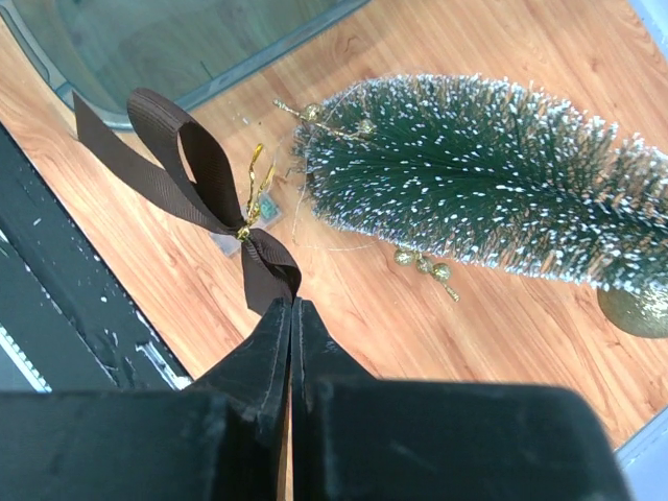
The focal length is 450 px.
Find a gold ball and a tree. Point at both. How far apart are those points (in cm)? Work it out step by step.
Gold ball: pixel (649, 311), depth ≈ 18.6 cm
Tree: pixel (499, 192), depth ≈ 18.5 cm
Offset in the image plane ≈ 8.1 cm
Depth offset = 18.6 − 18.5 = 0.1 cm
Straight-line distance = √(offset in the image plane² + depth offset²) = √(8.1² + 0.1²) = 8.1 cm
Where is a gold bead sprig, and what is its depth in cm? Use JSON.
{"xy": [425, 264], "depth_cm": 52.7}
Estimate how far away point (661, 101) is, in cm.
56.5
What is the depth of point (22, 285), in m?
0.46
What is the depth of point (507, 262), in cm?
19.0
